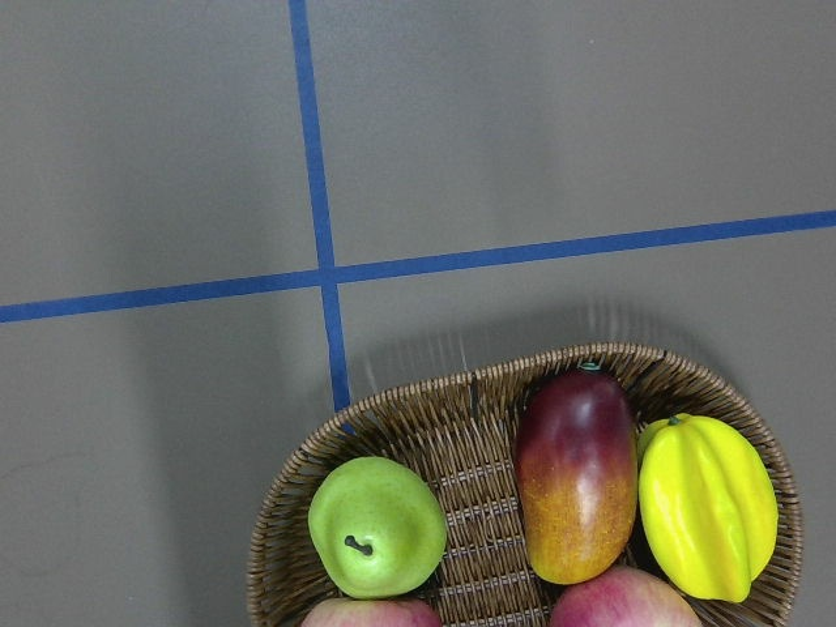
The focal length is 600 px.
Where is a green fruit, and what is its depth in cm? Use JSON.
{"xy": [375, 519], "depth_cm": 29.9}
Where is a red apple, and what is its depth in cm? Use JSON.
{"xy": [625, 597], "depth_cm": 30.4}
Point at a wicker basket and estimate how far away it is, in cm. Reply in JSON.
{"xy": [448, 427], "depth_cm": 35.9}
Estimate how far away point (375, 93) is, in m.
0.363
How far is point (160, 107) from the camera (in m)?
0.361
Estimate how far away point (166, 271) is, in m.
0.366
